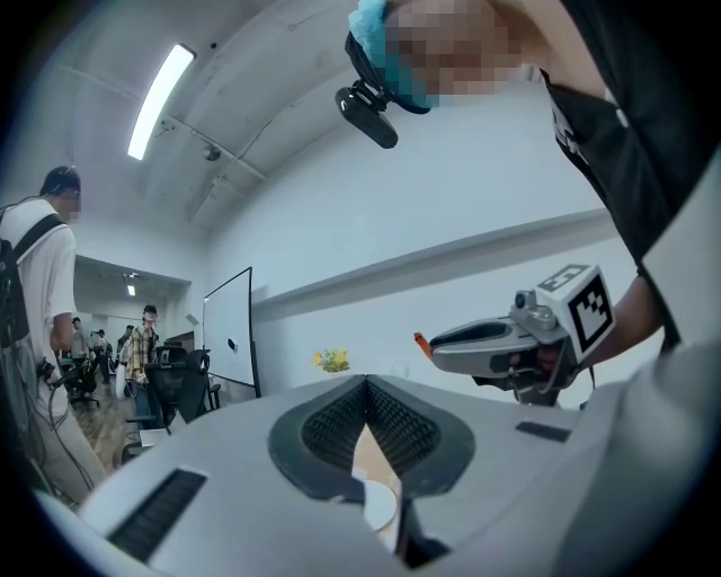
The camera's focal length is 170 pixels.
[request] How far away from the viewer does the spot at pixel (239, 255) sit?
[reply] 161.5 cm
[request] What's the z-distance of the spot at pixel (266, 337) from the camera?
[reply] 144.9 cm
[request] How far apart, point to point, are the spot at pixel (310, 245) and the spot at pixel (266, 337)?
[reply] 98.1 cm
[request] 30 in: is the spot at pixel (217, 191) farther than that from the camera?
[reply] yes
